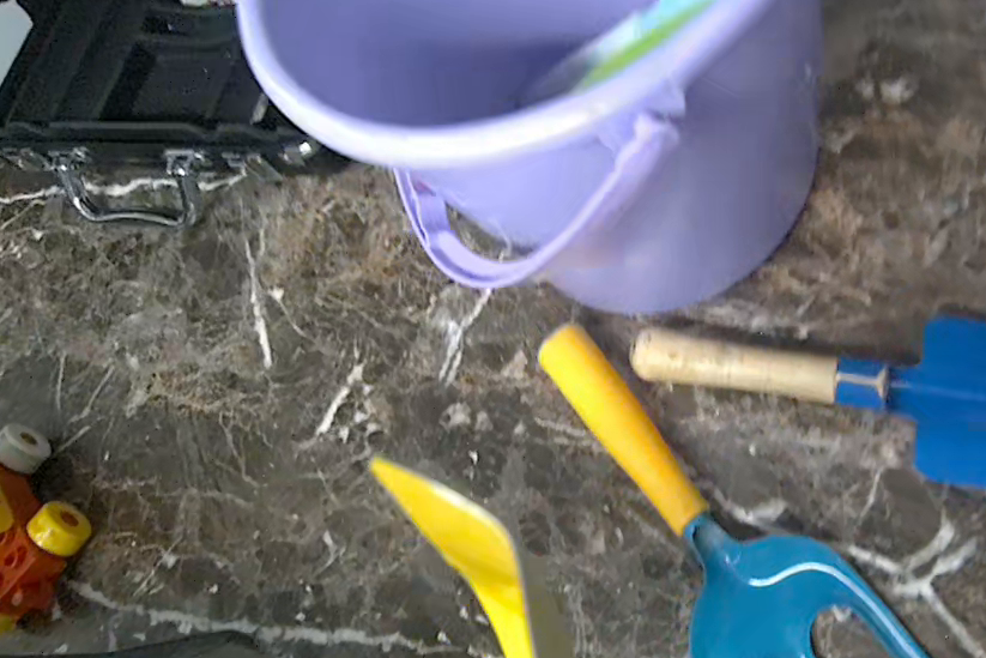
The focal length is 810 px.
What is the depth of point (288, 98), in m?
0.25
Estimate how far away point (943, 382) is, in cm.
31.8
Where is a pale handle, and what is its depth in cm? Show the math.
Position in the image: (666, 356)
Endpoints: (630, 352), (836, 378)
Apparent size = √((836 − 630)² + (378 − 352)²) = 208 px
Real size ≈ 8.7 cm
Distance = focal length × real size / apparent size = 810 × 8.7 / 208 = 33.9 cm
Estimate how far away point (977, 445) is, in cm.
31.0
